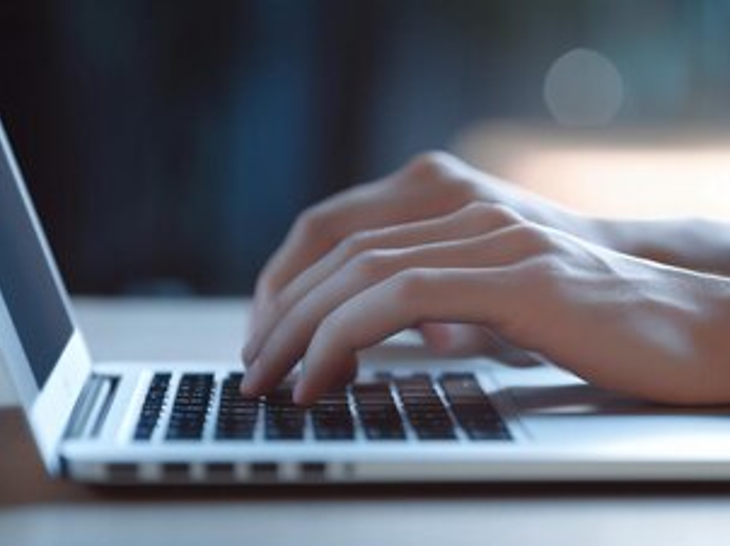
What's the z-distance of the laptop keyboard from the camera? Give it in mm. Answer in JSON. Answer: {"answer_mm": 764}
